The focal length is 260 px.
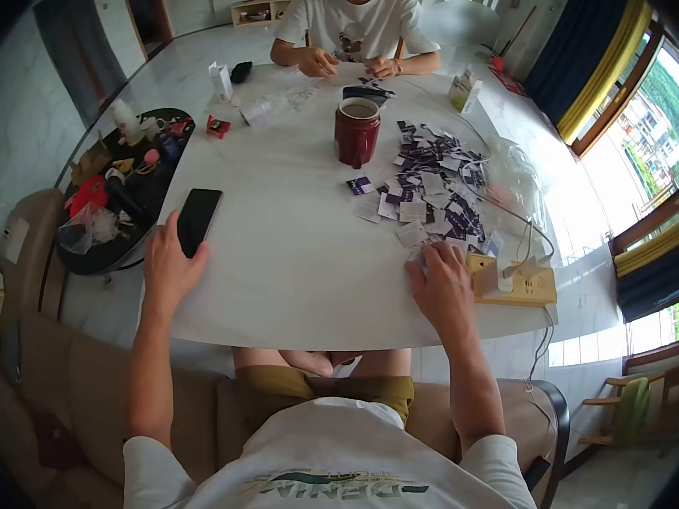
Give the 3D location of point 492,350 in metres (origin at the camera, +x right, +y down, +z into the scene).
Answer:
(0.794, 0.496, 1.112)

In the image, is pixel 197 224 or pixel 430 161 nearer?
pixel 197 224

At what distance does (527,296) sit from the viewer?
1.186 ft

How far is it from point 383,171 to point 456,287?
0.874 ft

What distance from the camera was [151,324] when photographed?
27.7cm

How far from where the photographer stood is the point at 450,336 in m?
0.31

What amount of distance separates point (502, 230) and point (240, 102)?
2.219 feet

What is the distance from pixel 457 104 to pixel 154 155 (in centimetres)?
105.3

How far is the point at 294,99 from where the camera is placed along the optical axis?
21.31 inches

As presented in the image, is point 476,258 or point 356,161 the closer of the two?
point 476,258

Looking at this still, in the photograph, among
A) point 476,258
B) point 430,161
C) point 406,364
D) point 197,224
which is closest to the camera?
point 476,258

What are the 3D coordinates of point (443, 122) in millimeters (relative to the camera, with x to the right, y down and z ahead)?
(262, -330, 554)

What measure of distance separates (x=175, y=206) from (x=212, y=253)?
0.14 m

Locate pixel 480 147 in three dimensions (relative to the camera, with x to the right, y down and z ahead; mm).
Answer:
(349, -265, 535)

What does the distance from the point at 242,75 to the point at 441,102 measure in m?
0.58

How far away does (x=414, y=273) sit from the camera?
1.239 ft

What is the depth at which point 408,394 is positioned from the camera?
22.52 inches

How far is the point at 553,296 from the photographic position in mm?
365

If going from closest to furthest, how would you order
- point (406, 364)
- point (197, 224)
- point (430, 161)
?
point (197, 224) < point (430, 161) < point (406, 364)

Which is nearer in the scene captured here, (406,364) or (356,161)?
(356,161)

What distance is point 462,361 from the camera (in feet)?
0.99

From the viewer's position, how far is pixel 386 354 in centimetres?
60.2

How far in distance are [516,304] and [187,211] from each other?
61.1 centimetres
